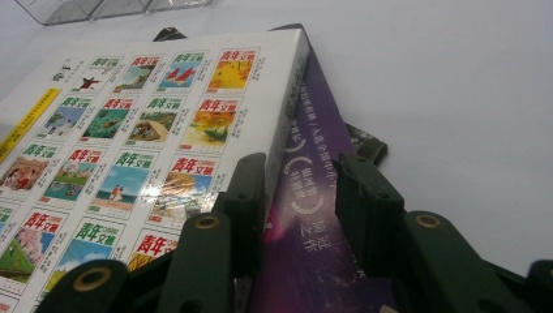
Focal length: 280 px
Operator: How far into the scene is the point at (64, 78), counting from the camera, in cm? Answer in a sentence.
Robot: Seen from the camera, the point at (64, 78) lies at a depth of 20.5 cm.
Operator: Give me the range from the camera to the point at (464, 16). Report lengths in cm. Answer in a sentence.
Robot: The z-distance from the camera to the point at (464, 16) is 18.1 cm.
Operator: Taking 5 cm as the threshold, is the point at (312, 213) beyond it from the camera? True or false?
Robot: true
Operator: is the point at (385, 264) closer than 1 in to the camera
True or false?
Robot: false
